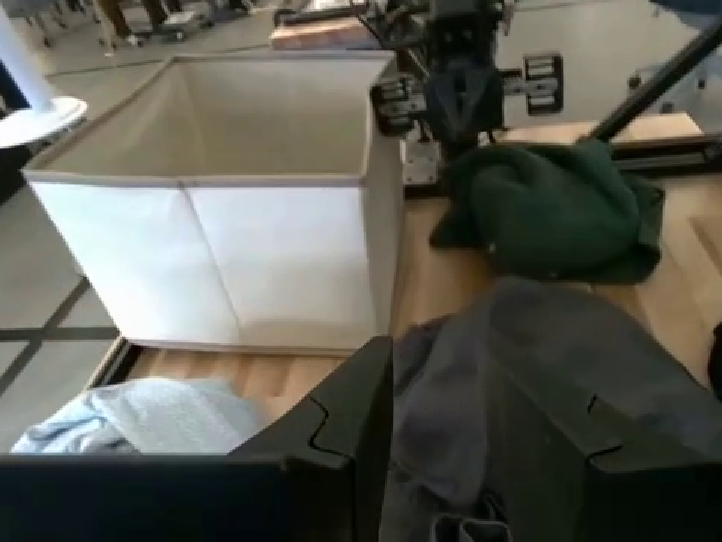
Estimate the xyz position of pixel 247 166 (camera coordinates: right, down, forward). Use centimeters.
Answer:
(-15.7, -14.5, 69.3)

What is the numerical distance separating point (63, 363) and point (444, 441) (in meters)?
2.09

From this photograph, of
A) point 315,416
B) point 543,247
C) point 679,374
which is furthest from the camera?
point 543,247

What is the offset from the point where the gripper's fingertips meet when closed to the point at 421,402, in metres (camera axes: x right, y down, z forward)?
(0.022, 0.068, 0.214)

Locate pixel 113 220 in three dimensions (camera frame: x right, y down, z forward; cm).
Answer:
(-20.2, -4.1, 41.4)

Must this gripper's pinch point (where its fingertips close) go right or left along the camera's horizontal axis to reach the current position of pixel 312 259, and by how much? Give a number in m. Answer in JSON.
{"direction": "left", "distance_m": 0.059}

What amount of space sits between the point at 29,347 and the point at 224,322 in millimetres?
2053

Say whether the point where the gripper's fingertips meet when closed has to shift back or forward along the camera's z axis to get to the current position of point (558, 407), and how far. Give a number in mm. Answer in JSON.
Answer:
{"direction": "back", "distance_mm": 40}

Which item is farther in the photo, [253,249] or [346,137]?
[346,137]

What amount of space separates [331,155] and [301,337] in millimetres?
281

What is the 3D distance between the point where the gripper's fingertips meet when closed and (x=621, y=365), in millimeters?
312

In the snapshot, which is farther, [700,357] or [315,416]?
[700,357]

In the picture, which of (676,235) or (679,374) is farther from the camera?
(676,235)

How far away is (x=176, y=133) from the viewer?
61.7 centimetres

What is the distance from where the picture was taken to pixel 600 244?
497mm

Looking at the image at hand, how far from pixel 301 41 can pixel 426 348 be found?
144.5cm

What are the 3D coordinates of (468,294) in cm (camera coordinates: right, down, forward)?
(12.2, 2.6, 54.4)

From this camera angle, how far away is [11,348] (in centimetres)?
212.5

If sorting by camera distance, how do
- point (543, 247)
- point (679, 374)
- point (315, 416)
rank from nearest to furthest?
point (315, 416)
point (679, 374)
point (543, 247)

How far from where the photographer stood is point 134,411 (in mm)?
386

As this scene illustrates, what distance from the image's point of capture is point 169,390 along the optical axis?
0.42 meters

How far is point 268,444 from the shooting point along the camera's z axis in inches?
2.40

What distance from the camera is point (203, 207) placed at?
39.2cm

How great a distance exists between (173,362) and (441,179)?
428 mm

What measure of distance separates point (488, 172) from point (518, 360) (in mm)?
491

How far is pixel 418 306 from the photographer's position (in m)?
0.55

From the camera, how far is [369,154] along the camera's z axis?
16.07 inches
